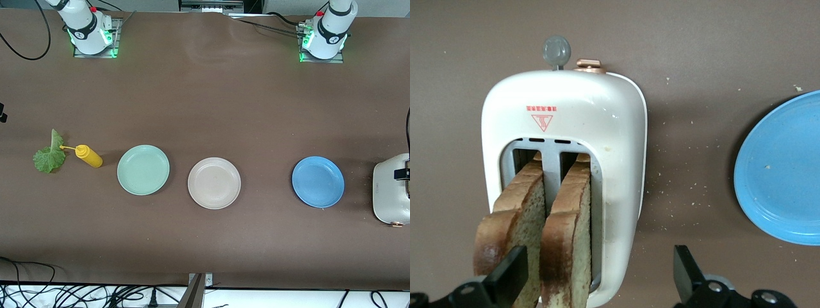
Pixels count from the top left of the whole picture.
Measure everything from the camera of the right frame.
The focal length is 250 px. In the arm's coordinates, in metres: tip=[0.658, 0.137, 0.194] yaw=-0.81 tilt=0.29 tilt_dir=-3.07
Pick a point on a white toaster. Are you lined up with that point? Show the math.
White toaster: pixel (563, 121)
Where the gripper would land: (613, 218)
Offset right in the picture: about -0.037 m
Offset up in the picture: about 0.078 m
Picture right, in the arm's axes = (cos(yaw), sin(yaw)) = (cos(-0.81), sin(-0.81)) = (0.689, -0.724)
Picture up, in the arm's axes = (-sin(yaw), cos(yaw)) = (0.724, 0.689)
Move = offset right * picture right + offset up * picture up = -0.037 * (0.689, -0.724) + 0.078 * (0.724, 0.689) = (0.031, 0.081) m
New position = tip + move = (0.658, 0.137) + (0.031, 0.081) = (0.689, 0.218) m
Length of the move = sqrt(0.031^2 + 0.081^2) = 0.087 m
Lined up (within 0.02 m)? 0.087 >= 0.02, so no
